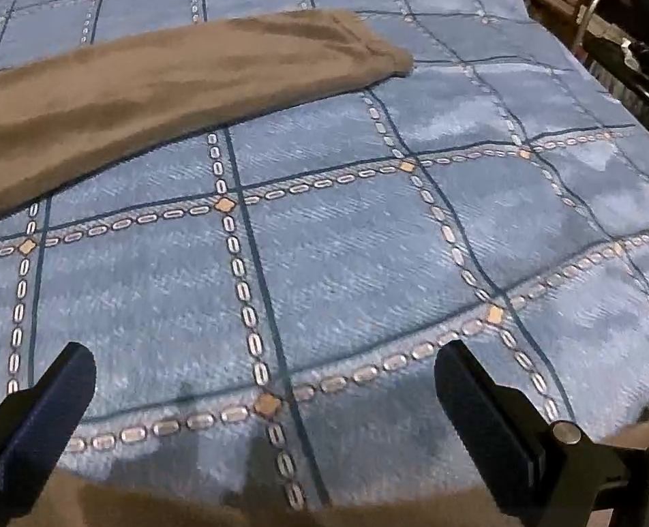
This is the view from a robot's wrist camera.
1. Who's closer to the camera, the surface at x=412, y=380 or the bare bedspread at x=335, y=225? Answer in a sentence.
Between the bare bedspread at x=335, y=225 and the surface at x=412, y=380, the nearer to the camera turns out to be the surface at x=412, y=380.
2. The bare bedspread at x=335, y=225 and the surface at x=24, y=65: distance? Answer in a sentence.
Between the bare bedspread at x=335, y=225 and the surface at x=24, y=65, the distance is 14.3 inches.
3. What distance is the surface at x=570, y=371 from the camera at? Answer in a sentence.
The estimated depth of the surface at x=570, y=371 from the camera is 7.9 inches.
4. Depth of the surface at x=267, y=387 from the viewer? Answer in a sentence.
Along the camera's viewing axis, the surface at x=267, y=387 is 7.6 inches out.
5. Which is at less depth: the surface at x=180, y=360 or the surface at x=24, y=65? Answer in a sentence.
Measured from the camera, the closer of the surface at x=180, y=360 and the surface at x=24, y=65 is the surface at x=180, y=360.
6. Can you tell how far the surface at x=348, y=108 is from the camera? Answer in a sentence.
The camera sees the surface at x=348, y=108 at a depth of 12.9 inches.
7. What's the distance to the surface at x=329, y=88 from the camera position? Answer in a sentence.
From where the picture was taken, the surface at x=329, y=88 is about 13.1 inches away.
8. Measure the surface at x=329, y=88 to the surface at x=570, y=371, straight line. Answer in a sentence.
Between the surface at x=329, y=88 and the surface at x=570, y=371, the distance is 11.0 inches.
